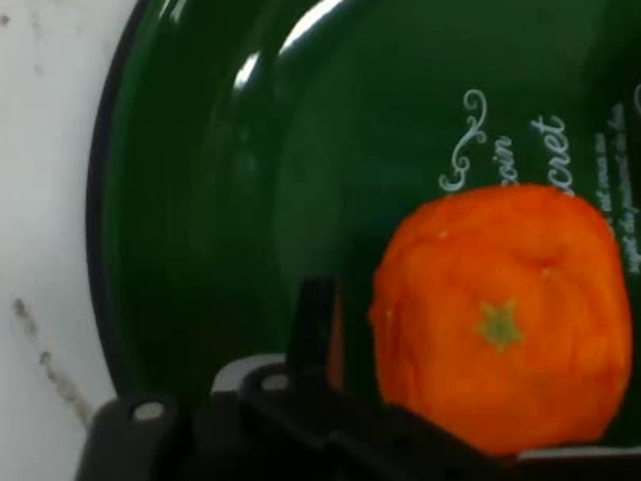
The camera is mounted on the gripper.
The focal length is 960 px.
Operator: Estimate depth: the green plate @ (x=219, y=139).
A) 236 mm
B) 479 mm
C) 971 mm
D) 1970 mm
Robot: A) 236 mm
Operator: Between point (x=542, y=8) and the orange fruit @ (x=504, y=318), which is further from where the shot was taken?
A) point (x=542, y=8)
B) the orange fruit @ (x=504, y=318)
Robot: A) point (x=542, y=8)
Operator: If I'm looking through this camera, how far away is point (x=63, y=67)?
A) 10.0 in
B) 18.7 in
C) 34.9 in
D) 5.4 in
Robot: A) 10.0 in
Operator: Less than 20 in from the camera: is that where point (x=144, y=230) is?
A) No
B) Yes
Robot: B) Yes
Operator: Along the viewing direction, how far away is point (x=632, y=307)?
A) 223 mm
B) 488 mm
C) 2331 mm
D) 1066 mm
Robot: A) 223 mm
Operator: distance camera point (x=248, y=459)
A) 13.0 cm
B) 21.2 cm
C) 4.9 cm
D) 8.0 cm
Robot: A) 13.0 cm
